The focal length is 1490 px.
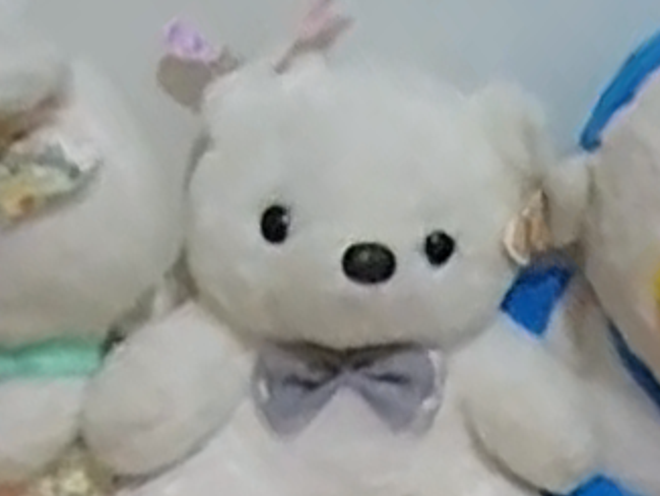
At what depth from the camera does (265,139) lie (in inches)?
20.76

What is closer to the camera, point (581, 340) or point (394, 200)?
point (394, 200)

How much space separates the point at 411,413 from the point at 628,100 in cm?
13.8

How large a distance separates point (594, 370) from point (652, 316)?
0.056m

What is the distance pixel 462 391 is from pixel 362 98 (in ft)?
0.377

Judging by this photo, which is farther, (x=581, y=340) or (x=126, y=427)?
(x=581, y=340)

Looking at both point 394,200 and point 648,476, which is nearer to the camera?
point 394,200

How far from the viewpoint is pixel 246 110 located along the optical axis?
0.549 metres

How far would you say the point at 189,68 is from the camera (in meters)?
0.563

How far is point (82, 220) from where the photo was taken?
0.496m

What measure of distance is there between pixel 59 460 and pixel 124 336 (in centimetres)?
5.0

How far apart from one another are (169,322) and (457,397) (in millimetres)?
110

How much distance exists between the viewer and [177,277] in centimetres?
61.0

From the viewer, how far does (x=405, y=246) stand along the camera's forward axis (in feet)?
1.671

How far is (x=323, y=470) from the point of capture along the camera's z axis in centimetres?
55.4

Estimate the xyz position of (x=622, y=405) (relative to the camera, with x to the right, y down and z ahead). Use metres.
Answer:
(0.111, 0.060, 0.557)

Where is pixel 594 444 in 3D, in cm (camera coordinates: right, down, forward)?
(9.9, 7.3, 54.8)

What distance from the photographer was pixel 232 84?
0.559 meters

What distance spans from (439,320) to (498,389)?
47 millimetres

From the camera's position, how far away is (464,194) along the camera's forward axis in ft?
1.718

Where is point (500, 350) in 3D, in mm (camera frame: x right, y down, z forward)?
(65, 39, 564)
